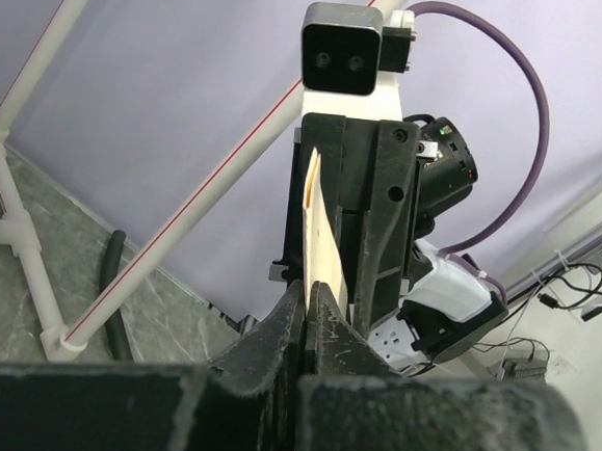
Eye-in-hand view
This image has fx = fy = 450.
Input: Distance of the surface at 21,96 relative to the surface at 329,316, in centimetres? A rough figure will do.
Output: 75 centimetres or so.
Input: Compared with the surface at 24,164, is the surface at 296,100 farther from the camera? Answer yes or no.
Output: No
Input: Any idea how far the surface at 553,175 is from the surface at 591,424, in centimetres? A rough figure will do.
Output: Around 90 centimetres.
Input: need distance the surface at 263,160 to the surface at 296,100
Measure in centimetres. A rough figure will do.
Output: Just about 38 centimetres.
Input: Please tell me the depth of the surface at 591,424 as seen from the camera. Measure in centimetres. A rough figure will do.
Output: That's 126 centimetres.
